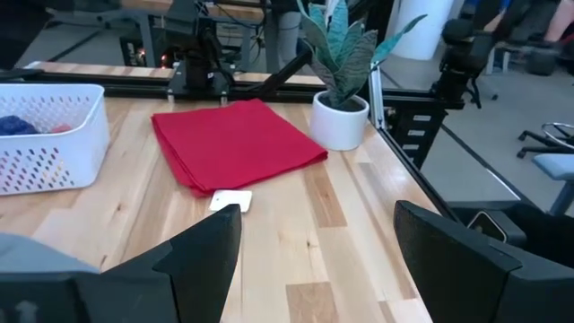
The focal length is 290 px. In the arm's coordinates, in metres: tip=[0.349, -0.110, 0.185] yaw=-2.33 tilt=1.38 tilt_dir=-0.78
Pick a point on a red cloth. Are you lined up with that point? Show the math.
Red cloth: pixel (230, 146)
Spot straight below the gripper: below the image
Offset right in the image ≈ -0.090 m
Offset up in the image ≈ 0.328 m
Image right, in the arm's axes = (cos(yaw), sin(yaw)) = (cos(-2.33), sin(-2.33)) = (-0.688, -0.725)
Image up, in the arm's axes = (-sin(yaw), cos(yaw)) = (0.725, -0.688)
Move = offset right · image right + offset up · image up = -0.090 · (-0.688, -0.725) + 0.328 · (0.725, -0.688) = (0.300, -0.160) m
Goal = tip + move = (0.349, -0.110) + (0.300, -0.160) = (0.649, -0.270) m
Length of the move = √(0.300² + (-0.160)²) = 0.340 m
Lined up (within 0.02 m)? 0.340 ≥ 0.02, so no
